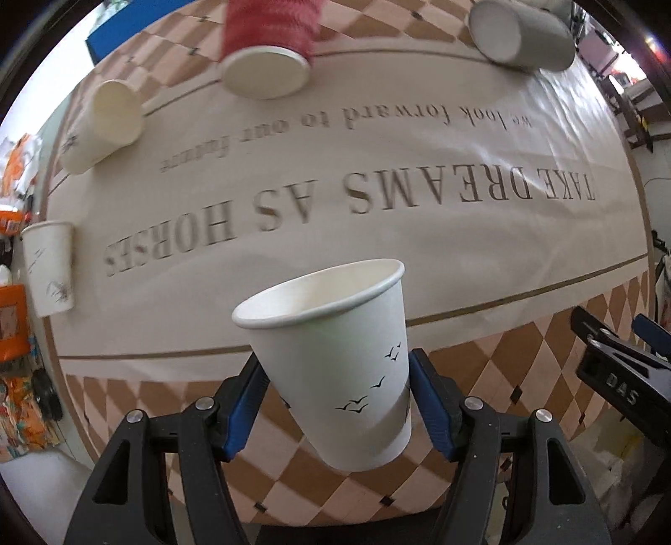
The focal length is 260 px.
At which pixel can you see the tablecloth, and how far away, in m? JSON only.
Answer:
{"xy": [419, 218], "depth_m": 0.159}

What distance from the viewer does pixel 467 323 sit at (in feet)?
0.528

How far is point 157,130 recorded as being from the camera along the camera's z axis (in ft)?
0.520

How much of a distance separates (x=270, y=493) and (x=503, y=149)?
1.166 feet

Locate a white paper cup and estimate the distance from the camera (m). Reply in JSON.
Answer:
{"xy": [335, 360], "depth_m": 0.073}

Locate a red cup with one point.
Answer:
[268, 37]

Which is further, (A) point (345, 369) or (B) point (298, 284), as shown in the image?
(B) point (298, 284)

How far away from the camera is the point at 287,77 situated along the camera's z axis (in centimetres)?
13.0

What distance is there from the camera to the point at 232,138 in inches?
6.24

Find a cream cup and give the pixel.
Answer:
(102, 125)

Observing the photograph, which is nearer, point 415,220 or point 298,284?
point 298,284

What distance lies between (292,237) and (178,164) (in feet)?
0.385

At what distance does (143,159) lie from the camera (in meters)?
0.160

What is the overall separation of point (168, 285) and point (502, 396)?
27.6cm

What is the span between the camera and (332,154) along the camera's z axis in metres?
0.158

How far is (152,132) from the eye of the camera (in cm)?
15.9

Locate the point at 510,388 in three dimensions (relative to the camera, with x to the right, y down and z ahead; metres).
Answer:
(0.141, 0.086, 0.162)

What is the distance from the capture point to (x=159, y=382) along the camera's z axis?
167 millimetres

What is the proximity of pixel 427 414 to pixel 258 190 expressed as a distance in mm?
161

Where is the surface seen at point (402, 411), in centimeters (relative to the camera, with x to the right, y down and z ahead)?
(2.6, 5.1, 9.3)

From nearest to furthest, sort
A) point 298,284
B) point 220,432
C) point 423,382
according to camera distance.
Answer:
point 220,432 < point 423,382 < point 298,284

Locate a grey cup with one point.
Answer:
(520, 33)
